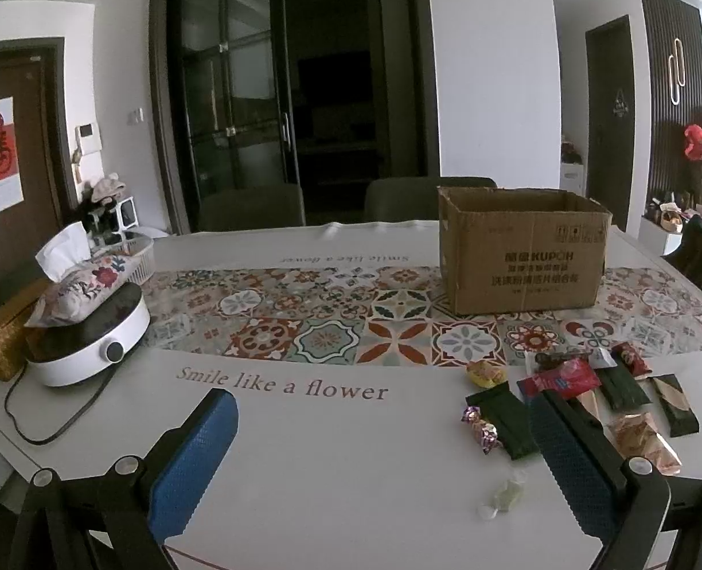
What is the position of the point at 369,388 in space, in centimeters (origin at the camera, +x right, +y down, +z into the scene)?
(1.9, 11.1, 36.9)

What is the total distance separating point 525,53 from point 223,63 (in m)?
1.551

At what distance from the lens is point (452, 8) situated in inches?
46.40

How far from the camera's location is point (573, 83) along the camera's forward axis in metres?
2.872

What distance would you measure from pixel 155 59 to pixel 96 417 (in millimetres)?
2042

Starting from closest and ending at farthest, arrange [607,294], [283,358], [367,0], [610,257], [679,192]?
1. [283,358]
2. [607,294]
3. [610,257]
4. [367,0]
5. [679,192]

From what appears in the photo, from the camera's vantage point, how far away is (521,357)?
37.6 cm

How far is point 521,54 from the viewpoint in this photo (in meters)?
1.215

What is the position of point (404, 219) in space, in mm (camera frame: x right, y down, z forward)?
(143, -176, 932)

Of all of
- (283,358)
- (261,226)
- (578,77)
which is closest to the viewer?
(283,358)

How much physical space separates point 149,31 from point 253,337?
6.987ft

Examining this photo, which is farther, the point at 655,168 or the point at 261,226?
the point at 655,168

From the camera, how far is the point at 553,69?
121.1 cm

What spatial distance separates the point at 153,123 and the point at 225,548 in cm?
216.3

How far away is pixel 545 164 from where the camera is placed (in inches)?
55.99

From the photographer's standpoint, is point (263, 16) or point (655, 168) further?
point (655, 168)

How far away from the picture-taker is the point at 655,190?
1.887m

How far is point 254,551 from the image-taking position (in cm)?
20.6

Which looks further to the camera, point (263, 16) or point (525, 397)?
point (263, 16)

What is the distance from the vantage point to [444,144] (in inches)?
58.40

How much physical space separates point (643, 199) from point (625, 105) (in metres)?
0.909

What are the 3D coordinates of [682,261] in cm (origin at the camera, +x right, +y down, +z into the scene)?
(86.7, -6.8, 61.9)

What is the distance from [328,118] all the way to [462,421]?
1735 millimetres
